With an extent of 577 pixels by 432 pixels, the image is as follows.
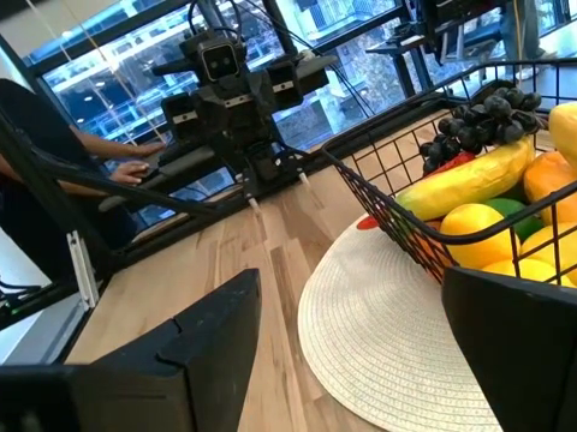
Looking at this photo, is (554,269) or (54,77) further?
(54,77)

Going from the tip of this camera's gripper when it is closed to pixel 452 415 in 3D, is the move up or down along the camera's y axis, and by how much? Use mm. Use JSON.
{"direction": "down", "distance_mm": 110}

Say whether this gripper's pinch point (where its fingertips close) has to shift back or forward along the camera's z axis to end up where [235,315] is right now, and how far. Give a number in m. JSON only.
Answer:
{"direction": "back", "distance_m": 0.027}

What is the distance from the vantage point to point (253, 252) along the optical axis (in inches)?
22.69

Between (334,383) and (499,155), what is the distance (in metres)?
0.254

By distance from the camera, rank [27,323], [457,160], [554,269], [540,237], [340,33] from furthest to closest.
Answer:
[340,33]
[27,323]
[457,160]
[540,237]
[554,269]

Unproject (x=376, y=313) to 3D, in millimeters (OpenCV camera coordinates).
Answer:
(81, 90, 352)

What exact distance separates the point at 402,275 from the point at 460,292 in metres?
0.298

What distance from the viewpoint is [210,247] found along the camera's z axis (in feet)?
2.171

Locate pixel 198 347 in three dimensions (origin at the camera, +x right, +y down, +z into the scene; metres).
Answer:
(-0.014, 0.021, 0.065)

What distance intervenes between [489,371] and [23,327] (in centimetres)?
91.4

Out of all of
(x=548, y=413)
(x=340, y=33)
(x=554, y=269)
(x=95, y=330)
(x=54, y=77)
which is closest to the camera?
(x=548, y=413)

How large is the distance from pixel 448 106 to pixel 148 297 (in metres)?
0.635

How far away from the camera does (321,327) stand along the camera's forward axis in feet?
1.215

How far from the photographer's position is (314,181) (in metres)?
0.714

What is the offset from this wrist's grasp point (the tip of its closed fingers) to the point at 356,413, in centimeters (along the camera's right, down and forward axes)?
(3.0, 12.4, 17.0)

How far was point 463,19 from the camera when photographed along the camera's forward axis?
2298 mm

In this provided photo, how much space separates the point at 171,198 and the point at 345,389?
54.6 centimetres

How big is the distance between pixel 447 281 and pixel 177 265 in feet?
1.992

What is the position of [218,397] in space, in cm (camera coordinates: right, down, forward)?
(-1.3, 3.4, 7.3)

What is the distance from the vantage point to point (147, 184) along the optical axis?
1.092 meters

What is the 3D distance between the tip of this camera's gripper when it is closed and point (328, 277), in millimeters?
331

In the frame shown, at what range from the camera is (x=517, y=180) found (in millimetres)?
351

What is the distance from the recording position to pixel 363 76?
3590mm

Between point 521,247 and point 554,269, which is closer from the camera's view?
point 554,269

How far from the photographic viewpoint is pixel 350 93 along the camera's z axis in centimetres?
361.8
